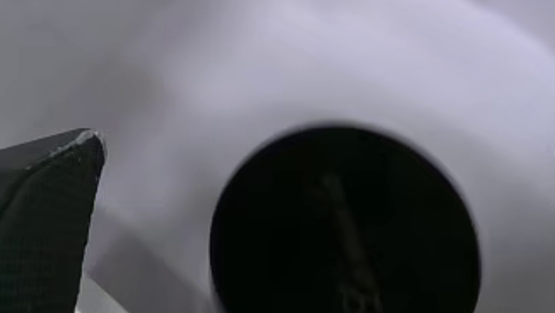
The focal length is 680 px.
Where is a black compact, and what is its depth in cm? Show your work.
Pixel: (342, 255)
Endpoints: (210, 258), (479, 258)
Size in the image = 479 − 210 = 269 px
True size ≈ 4.9 cm
Depth = focal length × true size ÷ size in the image = 680 × 4.9 ÷ 269 = 12.4 cm
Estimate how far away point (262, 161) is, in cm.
12.8
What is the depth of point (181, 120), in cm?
17.2
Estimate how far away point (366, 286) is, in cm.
11.7
